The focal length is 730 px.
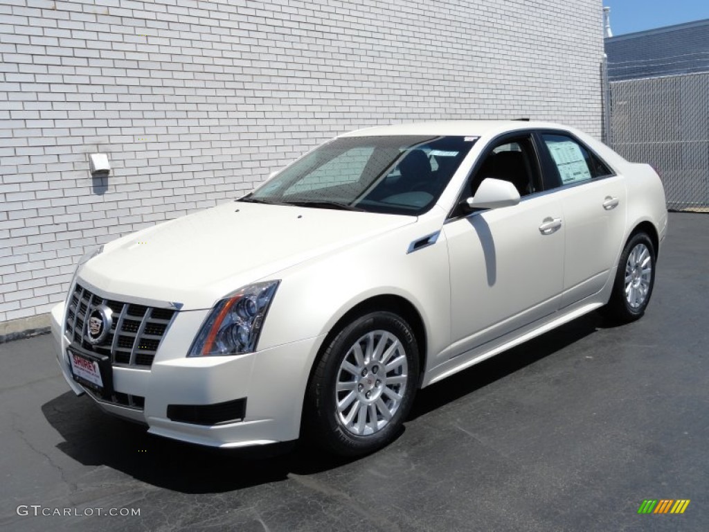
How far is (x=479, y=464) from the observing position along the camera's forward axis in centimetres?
365

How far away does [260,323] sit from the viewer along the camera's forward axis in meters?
3.26

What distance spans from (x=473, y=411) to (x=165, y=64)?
15.9 feet

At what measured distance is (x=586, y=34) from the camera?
1370cm

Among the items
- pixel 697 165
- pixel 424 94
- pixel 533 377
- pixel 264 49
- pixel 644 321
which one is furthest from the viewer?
pixel 697 165

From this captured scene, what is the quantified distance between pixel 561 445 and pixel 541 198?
5.65 feet

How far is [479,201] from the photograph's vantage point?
4184 millimetres

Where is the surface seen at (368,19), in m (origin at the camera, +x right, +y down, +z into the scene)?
(0.18, -3.14, 9.29)

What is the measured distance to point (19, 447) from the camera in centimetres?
409

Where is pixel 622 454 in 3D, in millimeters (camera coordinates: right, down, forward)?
(1363, 955, 3695)

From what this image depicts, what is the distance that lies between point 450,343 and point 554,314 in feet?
3.92

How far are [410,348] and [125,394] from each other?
1452 mm

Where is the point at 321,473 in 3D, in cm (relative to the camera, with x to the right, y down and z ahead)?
(-16, 103, 360)

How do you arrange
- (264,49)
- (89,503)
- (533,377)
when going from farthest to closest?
(264,49) > (533,377) > (89,503)

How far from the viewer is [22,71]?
20.6 feet

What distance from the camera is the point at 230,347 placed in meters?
3.24

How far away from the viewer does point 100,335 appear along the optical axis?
3508mm

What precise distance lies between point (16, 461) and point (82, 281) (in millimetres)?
1026

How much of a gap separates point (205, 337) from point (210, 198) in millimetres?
4700

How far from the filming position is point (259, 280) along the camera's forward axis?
132 inches

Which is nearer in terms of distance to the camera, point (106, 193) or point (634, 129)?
point (106, 193)

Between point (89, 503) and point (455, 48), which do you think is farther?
point (455, 48)
